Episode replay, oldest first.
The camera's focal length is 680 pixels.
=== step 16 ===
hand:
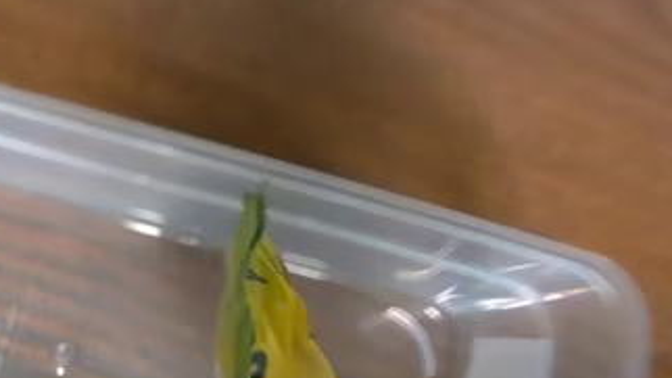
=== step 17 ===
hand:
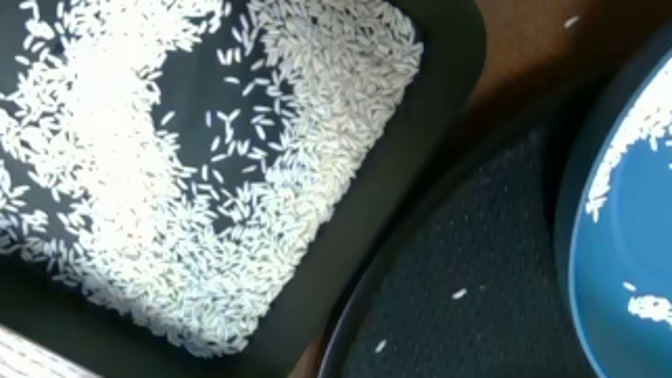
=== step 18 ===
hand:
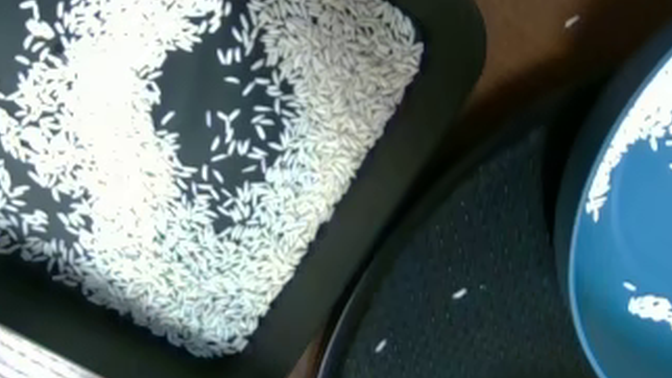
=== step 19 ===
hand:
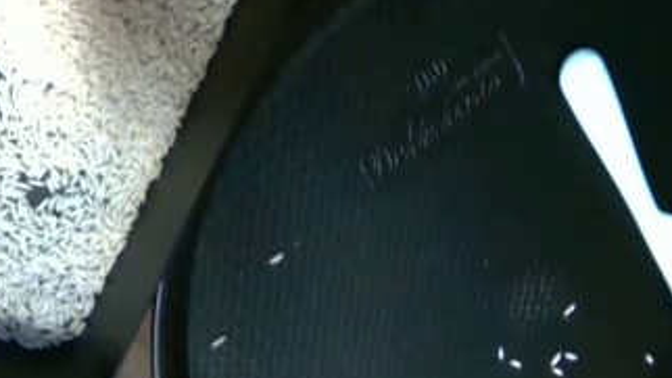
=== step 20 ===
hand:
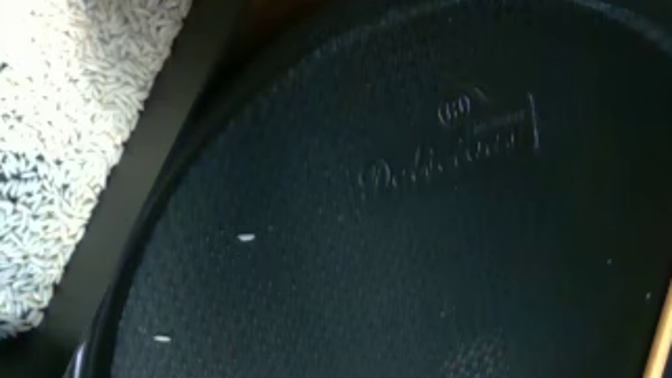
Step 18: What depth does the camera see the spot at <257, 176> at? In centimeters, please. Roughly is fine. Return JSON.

{"answer_cm": 28}

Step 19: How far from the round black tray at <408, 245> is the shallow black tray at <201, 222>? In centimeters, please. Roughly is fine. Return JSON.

{"answer_cm": 9}

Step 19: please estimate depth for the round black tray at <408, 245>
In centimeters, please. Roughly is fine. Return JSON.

{"answer_cm": 30}

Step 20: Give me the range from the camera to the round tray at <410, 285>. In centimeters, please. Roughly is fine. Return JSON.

{"answer_cm": 29}

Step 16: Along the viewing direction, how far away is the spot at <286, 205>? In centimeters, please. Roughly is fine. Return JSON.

{"answer_cm": 20}

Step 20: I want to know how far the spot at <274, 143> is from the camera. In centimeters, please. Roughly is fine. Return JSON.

{"answer_cm": 25}

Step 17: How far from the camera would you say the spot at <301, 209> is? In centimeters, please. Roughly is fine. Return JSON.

{"answer_cm": 28}

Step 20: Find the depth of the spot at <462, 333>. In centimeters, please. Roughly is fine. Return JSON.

{"answer_cm": 31}

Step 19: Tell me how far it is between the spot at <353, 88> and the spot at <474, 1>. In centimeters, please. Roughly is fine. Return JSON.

{"answer_cm": 6}

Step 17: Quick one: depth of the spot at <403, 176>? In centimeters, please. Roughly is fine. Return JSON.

{"answer_cm": 29}

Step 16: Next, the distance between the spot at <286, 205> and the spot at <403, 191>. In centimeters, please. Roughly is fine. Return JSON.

{"answer_cm": 10}

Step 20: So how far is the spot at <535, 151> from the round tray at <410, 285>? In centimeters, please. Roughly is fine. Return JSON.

{"answer_cm": 8}

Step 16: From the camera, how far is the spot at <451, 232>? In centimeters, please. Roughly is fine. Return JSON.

{"answer_cm": 19}

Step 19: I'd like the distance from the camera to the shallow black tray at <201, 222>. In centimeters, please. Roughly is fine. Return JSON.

{"answer_cm": 26}

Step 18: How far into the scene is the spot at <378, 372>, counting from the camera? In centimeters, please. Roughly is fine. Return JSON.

{"answer_cm": 30}

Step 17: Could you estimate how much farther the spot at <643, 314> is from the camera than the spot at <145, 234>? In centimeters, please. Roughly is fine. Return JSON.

{"answer_cm": 5}

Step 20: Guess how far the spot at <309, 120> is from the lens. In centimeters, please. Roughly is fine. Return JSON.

{"answer_cm": 26}

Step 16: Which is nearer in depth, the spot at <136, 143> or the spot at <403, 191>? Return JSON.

{"answer": "spot at <136, 143>"}

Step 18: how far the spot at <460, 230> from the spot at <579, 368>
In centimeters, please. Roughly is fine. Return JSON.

{"answer_cm": 9}

